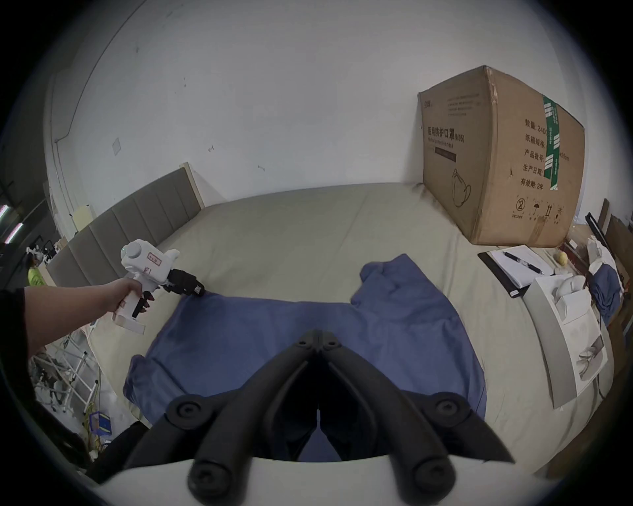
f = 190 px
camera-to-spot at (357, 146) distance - 86 centimeters.
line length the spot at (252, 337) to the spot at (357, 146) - 96 centimeters.
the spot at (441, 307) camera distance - 29 centimeters.
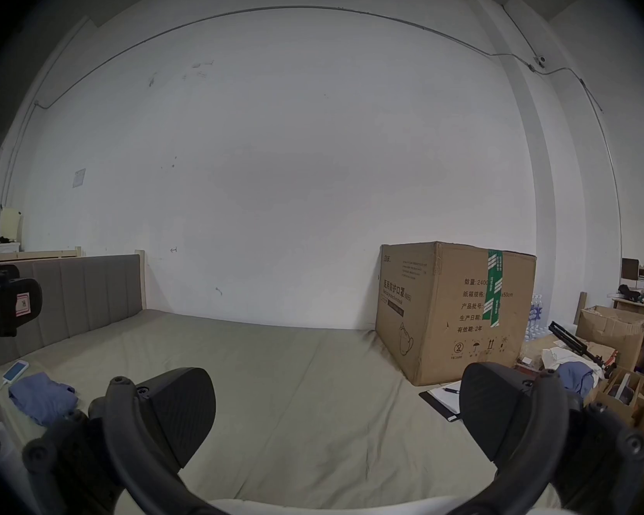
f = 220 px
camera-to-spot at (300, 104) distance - 118 centimeters.
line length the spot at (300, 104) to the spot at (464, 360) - 160 centimeters.
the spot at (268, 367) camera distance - 72 centimeters.
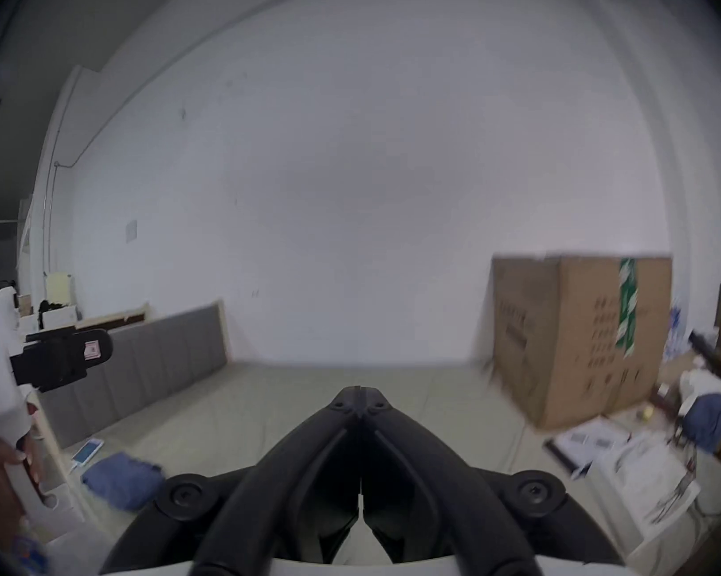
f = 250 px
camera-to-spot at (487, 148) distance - 102 centimeters.
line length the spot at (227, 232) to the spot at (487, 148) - 150 centimeters.
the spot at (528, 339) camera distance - 70 centimeters.
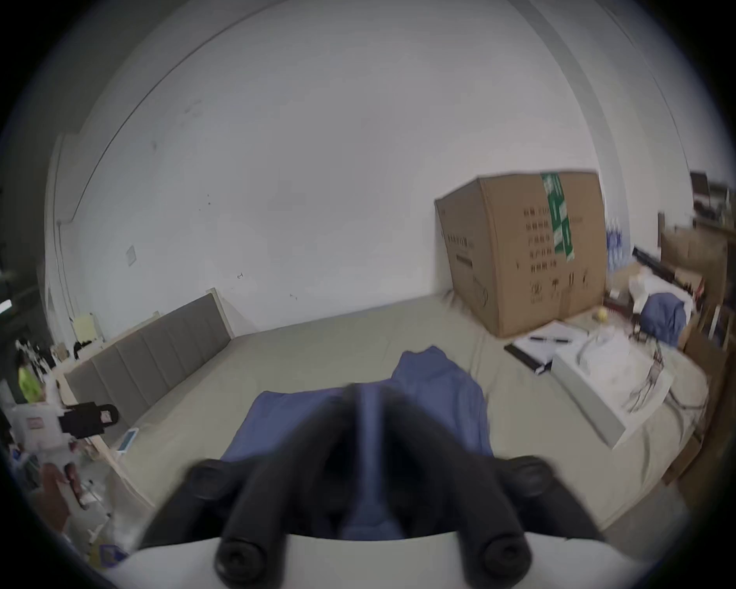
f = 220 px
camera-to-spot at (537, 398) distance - 37 centimeters.
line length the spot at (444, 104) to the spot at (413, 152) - 39 centimeters.
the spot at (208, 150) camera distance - 105 centimeters.
